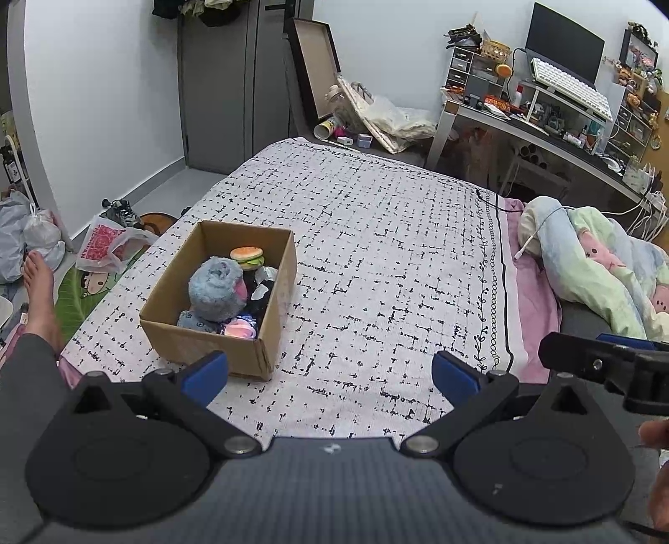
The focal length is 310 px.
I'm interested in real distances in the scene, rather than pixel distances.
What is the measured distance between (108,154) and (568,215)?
1.741 metres

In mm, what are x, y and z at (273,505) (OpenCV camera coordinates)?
(-10, 39, 43)

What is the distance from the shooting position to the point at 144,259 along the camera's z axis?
1.601 ft

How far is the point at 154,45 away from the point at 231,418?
1673mm

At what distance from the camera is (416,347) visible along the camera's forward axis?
0.409 metres

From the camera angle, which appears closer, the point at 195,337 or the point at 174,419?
the point at 174,419

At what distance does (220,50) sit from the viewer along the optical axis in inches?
45.84

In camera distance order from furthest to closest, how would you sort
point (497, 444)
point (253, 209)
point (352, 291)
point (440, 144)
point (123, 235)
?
1. point (123, 235)
2. point (440, 144)
3. point (253, 209)
4. point (352, 291)
5. point (497, 444)

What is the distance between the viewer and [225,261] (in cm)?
40.1

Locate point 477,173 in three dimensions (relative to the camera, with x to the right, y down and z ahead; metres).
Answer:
(0.568, -0.413, 1.072)

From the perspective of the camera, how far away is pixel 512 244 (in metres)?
0.651

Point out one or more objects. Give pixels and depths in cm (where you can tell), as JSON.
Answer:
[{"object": "rolled pastel blanket", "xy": [594, 264], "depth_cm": 42.7}, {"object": "fluffy blue-and-pink plush", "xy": [215, 289], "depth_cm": 36.5}, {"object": "small pink toy", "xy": [238, 329]}, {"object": "burger toy", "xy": [247, 256], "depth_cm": 41.8}, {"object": "keyboard", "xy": [569, 88]}, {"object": "brown cardboard box", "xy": [251, 356], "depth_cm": 32.2}]

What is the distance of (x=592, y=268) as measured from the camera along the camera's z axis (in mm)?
423

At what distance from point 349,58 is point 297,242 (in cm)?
102.3

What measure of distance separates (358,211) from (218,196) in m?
0.309

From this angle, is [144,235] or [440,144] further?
[144,235]

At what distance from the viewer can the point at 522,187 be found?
1039mm

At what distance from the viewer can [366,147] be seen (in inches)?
39.15
